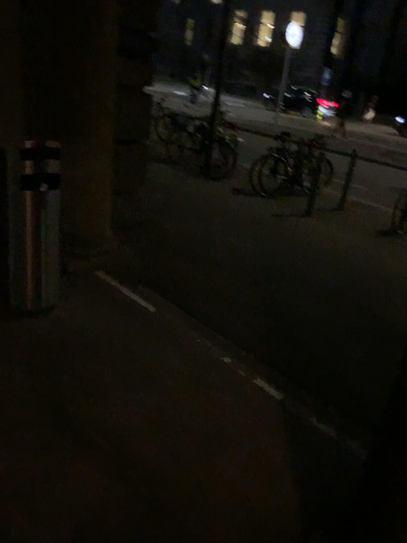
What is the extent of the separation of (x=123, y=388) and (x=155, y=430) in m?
0.33

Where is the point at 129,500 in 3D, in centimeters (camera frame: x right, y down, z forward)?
(-27, 88, 167)

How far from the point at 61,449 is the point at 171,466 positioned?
0.46 meters

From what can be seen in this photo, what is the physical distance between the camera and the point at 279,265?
4676 millimetres

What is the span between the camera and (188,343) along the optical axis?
8.98ft

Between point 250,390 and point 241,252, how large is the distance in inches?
102

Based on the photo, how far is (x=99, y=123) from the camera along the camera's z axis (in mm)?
3121

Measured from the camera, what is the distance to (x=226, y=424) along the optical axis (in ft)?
6.99

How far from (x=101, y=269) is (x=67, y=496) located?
6.79 ft

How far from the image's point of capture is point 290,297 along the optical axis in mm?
4000

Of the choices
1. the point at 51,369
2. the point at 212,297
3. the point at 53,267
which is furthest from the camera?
the point at 212,297

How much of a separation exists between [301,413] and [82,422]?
1.07 meters

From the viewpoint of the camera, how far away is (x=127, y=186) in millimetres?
4867

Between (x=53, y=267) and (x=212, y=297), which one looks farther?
(x=212, y=297)

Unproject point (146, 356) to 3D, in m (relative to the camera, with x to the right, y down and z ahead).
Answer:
(-0.32, 0.51, 2.55)

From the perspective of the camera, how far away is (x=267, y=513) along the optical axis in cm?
171

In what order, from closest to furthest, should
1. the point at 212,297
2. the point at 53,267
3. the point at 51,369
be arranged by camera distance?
1. the point at 51,369
2. the point at 53,267
3. the point at 212,297

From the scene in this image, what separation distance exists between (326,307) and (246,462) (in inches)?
87.1

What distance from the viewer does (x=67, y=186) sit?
3.38m

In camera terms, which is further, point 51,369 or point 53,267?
point 53,267

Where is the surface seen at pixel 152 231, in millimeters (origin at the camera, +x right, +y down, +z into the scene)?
(-558, -382, 4992)

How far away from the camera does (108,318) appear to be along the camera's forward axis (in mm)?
2885
